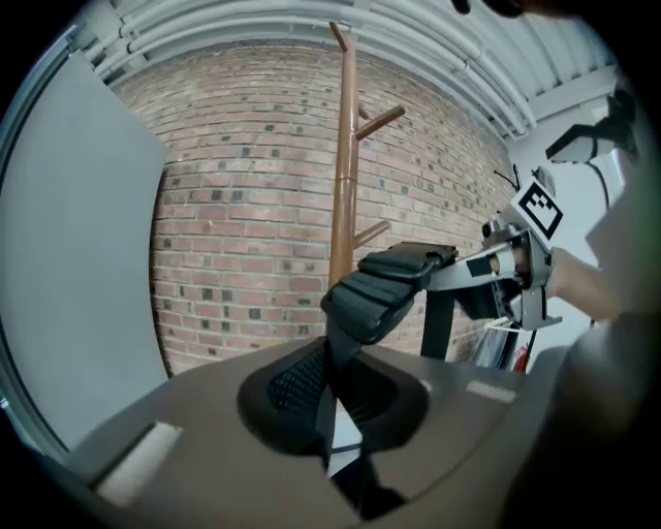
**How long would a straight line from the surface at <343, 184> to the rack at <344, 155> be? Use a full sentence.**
The real-world distance between the surface at <343, 184> and the rack at <344, 155> is approximately 1.9 inches.

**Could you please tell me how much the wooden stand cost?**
I'm sorry, but the photo can't tell me its price.

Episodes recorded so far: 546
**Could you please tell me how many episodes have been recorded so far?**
So far, 546 episodes have been recorded.

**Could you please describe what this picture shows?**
A fisheye view shows a wooden post with angled pegs in front of a brick wall, with black straps in the foreground and a hand-held device bearing a black-and-white square marker on the right.

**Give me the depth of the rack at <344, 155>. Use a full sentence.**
The distance from the camera to the rack at <344, 155> is 7.8 inches.

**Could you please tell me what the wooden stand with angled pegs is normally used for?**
Hanging coats, hats or bags.

